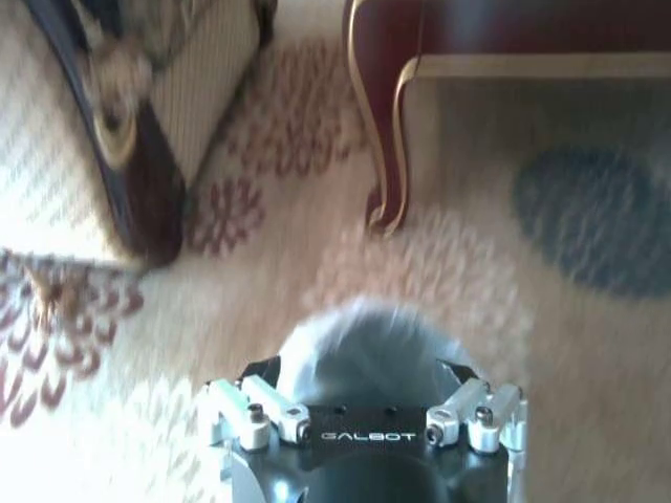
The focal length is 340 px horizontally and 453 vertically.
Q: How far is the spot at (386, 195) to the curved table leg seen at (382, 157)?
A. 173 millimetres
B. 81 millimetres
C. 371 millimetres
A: B. 81 millimetres
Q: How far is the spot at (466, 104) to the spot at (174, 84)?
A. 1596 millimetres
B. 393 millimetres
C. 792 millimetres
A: C. 792 millimetres
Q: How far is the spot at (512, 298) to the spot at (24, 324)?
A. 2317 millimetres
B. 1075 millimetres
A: B. 1075 millimetres
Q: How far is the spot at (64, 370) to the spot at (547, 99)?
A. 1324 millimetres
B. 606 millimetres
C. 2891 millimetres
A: A. 1324 millimetres
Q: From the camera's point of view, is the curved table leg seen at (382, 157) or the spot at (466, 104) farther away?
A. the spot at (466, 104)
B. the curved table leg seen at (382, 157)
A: A. the spot at (466, 104)
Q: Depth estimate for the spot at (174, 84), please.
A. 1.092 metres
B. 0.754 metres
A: B. 0.754 metres
